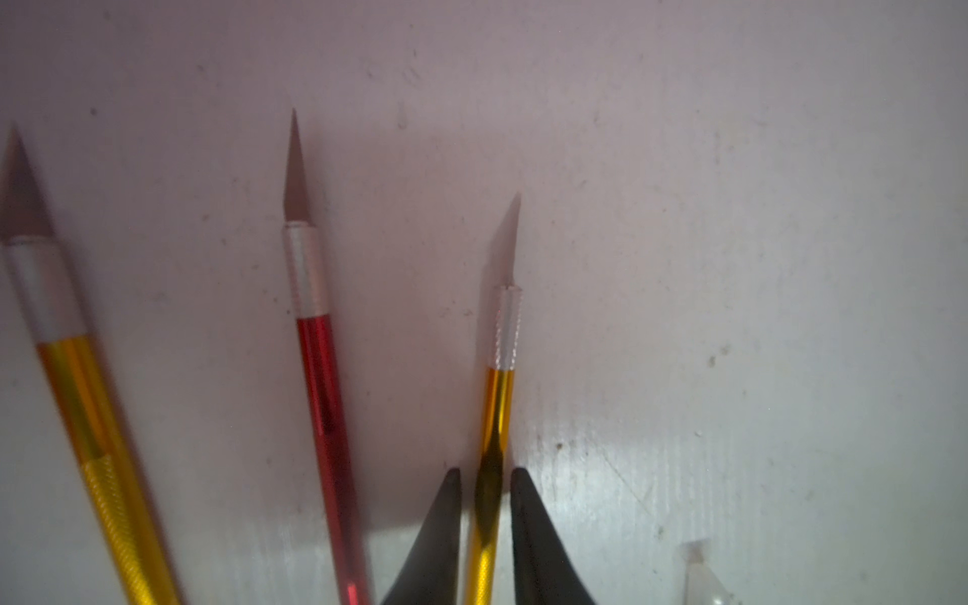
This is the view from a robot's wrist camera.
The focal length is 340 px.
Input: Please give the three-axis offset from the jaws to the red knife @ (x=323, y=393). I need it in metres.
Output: Left 0.040 m / up 0.030 m / forward 0.003 m.
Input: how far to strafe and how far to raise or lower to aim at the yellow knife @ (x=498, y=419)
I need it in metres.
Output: Right 0.003 m / up 0.018 m.
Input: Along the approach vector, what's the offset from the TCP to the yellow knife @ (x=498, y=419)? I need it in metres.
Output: 0.007 m.
